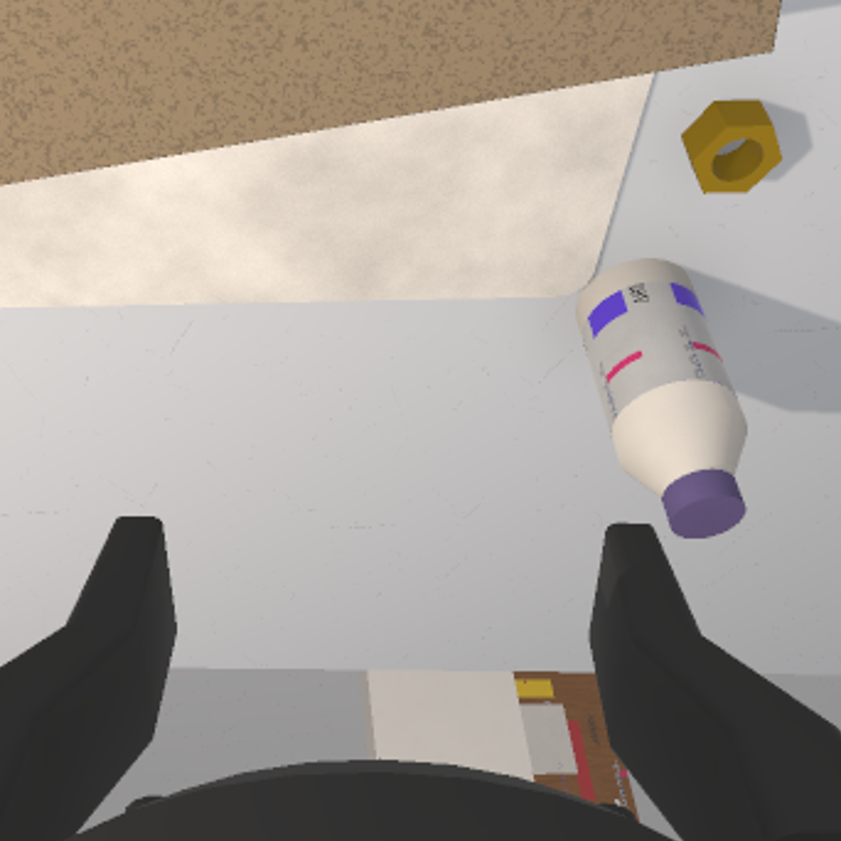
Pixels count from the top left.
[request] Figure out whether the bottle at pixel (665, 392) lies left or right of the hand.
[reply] Right.
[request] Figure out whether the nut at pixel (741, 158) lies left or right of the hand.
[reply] Right.
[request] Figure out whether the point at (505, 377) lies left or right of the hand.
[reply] Right.
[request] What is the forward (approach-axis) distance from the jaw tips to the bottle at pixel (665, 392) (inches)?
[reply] Around 11.1 inches.
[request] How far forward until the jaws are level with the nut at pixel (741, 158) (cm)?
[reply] Around 33.7 centimetres.
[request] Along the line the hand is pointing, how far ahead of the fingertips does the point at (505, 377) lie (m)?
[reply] Around 0.369 metres.
